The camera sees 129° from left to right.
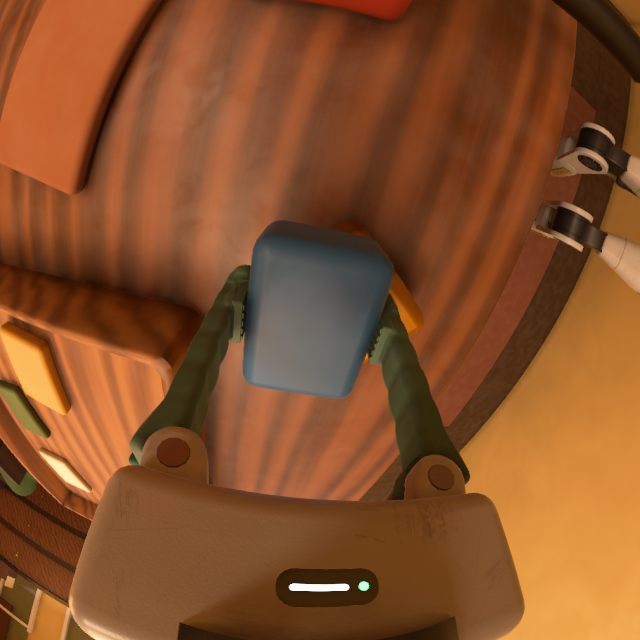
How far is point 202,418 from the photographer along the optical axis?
0.093m

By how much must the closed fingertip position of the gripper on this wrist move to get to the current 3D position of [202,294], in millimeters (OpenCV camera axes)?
(-100, -12, 64)

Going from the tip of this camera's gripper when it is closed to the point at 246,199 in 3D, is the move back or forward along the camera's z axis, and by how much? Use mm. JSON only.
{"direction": "forward", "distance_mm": 23}

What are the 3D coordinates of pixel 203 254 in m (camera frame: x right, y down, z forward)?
(-0.098, -0.055, 0.221)

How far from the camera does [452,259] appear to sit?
225 millimetres

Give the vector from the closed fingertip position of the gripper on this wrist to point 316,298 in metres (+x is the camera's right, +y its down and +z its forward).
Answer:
(0.004, 0.001, -0.043)

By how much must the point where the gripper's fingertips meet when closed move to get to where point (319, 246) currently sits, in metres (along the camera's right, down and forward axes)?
(0.005, -0.022, -0.052)

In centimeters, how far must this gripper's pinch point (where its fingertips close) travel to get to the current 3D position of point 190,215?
12.7

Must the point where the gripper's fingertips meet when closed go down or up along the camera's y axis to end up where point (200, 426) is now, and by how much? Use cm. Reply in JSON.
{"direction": "down", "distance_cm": 4.9}

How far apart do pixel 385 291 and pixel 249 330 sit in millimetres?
72

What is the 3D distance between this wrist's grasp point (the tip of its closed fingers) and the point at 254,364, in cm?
5.2

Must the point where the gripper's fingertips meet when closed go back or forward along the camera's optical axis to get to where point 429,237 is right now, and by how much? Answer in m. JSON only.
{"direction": "forward", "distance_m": 0.040}

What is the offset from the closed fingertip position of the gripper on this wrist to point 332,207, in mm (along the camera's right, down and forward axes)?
(15, -74, 28)

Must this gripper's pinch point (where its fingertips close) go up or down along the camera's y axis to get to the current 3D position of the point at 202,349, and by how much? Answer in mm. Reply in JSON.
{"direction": "down", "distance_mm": 22}

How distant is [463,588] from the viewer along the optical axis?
1.36 inches

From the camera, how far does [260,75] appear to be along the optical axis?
0.490ft

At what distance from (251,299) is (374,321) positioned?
2.45 inches

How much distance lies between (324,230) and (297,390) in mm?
93

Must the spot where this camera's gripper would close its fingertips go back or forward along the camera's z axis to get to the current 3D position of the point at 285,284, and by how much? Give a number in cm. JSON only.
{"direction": "back", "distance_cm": 4.7}

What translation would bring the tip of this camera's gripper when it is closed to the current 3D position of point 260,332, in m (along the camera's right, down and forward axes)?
(-0.025, 0.018, -0.034)
